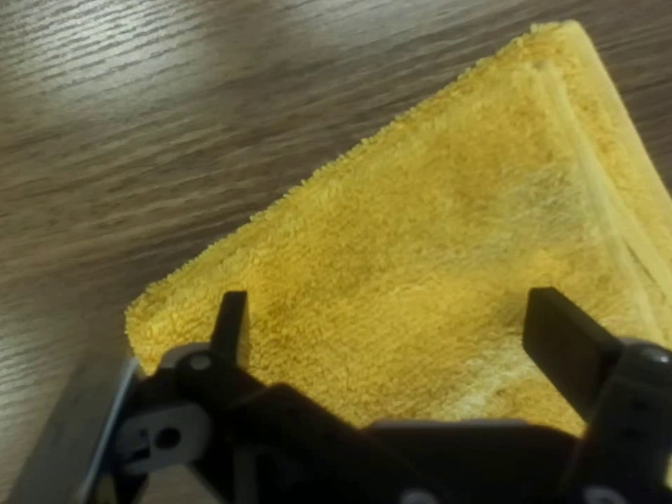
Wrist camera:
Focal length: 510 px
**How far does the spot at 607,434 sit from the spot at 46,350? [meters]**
0.176

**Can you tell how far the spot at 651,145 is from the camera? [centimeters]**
18.3

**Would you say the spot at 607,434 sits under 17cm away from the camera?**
Yep

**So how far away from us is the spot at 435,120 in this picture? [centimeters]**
17.2

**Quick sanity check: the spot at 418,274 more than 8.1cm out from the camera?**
Yep

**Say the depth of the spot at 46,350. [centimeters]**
18.0

